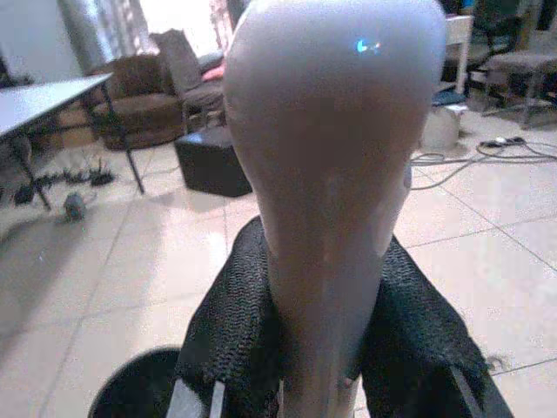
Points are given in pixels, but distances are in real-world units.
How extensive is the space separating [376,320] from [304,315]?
1.4cm

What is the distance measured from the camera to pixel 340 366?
65 millimetres

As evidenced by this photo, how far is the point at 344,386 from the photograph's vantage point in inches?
2.77

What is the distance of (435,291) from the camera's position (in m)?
0.07

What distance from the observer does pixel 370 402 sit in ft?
0.23

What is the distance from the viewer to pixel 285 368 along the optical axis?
68mm

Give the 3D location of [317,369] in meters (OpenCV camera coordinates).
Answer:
(0.007, 0.029, 0.065)

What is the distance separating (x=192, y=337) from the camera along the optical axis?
0.06 meters

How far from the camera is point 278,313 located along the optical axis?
61 mm

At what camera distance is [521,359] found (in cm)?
91.1

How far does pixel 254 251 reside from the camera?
0.07 meters

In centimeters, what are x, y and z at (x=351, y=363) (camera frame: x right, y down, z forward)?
(1.3, 2.9, 6.6)

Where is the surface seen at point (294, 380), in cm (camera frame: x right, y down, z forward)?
(0.3, 3.3, 6.9)
